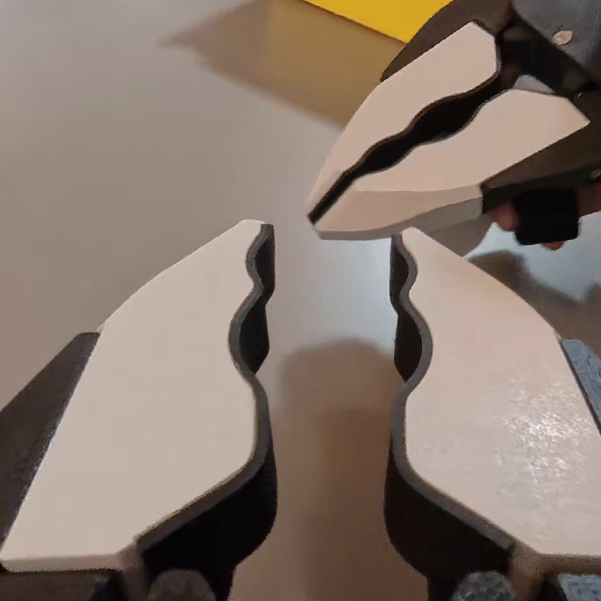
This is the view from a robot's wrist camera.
Q: Say how far point column 282, row 497 is from point column 424, row 389. Use centimeters.
A: 13.3 centimeters
Q: How far are point column 478, row 434 and point column 84, row 153 from each other? Use centimeters.
A: 28.6 centimeters
Q: Camera distance of point column 424, row 389? Use centimeters.
A: 8.3 centimeters
Q: Tell me: point column 84, row 153 or point column 439, row 69, which is nearer the camera?
A: point column 439, row 69
Q: Estimate the camera's range to point column 335, row 272. Use centimeters.
A: 27.7 centimeters
Q: What's the length of the vector from point column 335, row 272 to point column 439, row 69? Use centimeters.
A: 10.6 centimeters
